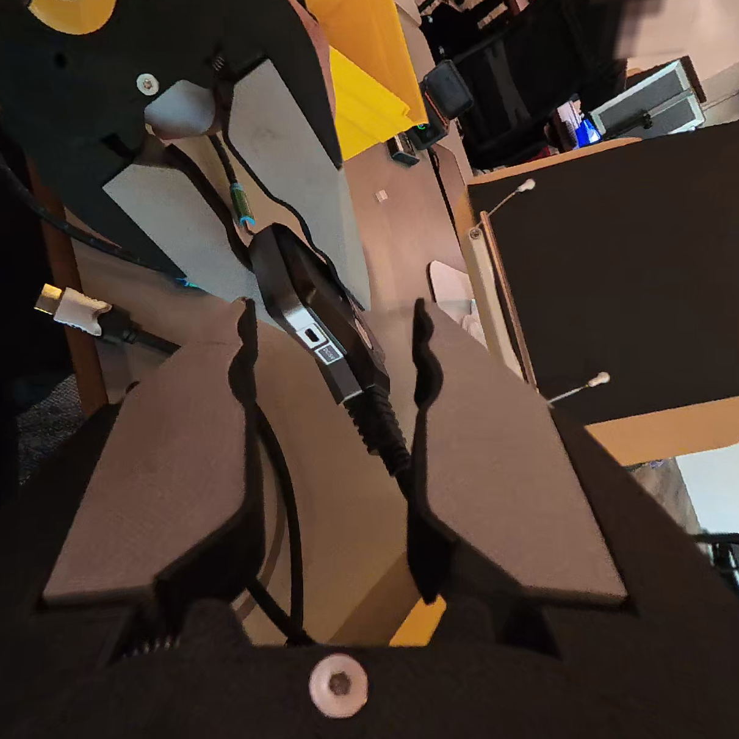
Q1. Tell me: the spot at (716, 397) or the spot at (114, 559), which is nearer the camera? Reply in plain English.
A1. In the depth comparison of the spot at (716, 397) and the spot at (114, 559), the closer one is the spot at (114, 559).

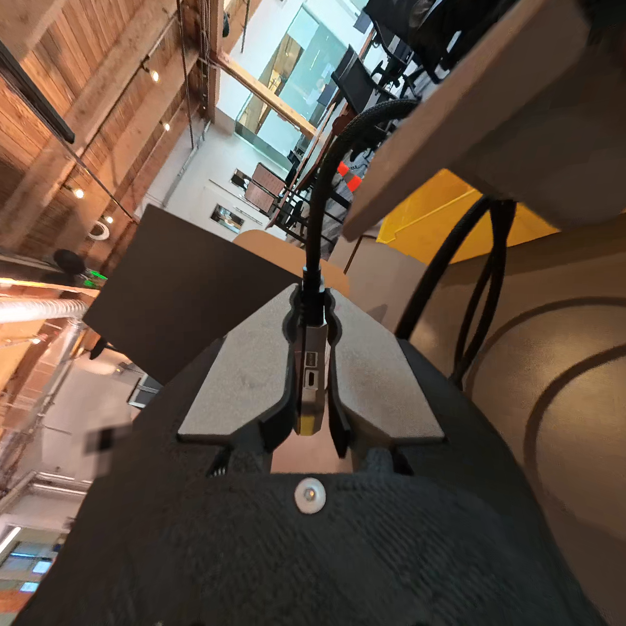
Q2. Tell me: the spot at (324, 324) or the spot at (68, 29), which is nearer the camera? Reply in plain English.
A2. In the depth comparison of the spot at (324, 324) and the spot at (68, 29), the closer one is the spot at (324, 324).

